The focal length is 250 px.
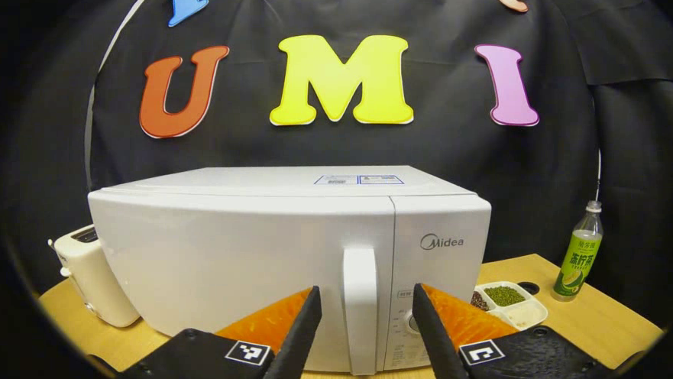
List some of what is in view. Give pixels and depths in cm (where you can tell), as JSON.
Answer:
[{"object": "green bottle", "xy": [579, 252]}, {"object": "white microwave", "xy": [244, 264], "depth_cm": 15.4}, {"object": "white toaster", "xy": [89, 276]}]

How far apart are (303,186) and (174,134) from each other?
528mm

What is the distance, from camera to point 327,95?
1.734ft

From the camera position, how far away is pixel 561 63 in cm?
41.0

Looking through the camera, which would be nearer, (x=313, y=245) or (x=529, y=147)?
(x=313, y=245)

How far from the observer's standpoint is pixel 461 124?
51.0 cm

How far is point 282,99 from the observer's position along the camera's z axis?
527mm

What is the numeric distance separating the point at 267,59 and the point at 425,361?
27.87 inches

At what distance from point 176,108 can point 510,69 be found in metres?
0.911

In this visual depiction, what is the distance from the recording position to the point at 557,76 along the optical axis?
0.434 meters

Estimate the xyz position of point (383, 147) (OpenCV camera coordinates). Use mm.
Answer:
(104, -107, 534)

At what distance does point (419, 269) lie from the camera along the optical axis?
149 millimetres

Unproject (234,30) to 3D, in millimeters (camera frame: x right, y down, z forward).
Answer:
(-307, -493, 500)

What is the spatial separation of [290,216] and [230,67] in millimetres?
578

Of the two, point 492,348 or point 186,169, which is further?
point 186,169

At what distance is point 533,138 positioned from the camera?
490 millimetres

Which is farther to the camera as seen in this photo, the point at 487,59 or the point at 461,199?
the point at 487,59

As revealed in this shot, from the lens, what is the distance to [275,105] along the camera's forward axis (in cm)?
52.8
